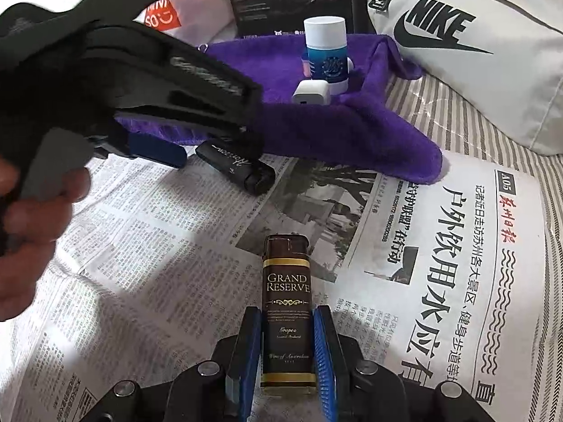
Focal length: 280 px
> To pick up the brown lighter at pixel <287, 299>, how wide is it across? No need to be exact. Reply in plain English.
I'd put it at 2 cm.
